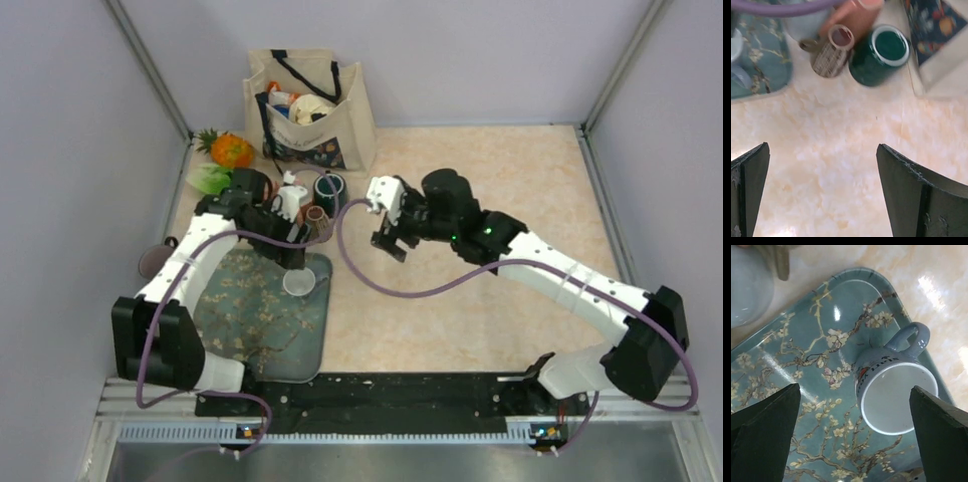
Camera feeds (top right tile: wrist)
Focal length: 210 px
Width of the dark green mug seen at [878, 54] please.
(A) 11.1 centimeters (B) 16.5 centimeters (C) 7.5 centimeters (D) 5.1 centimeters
C
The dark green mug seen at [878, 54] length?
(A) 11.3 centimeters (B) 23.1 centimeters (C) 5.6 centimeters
A
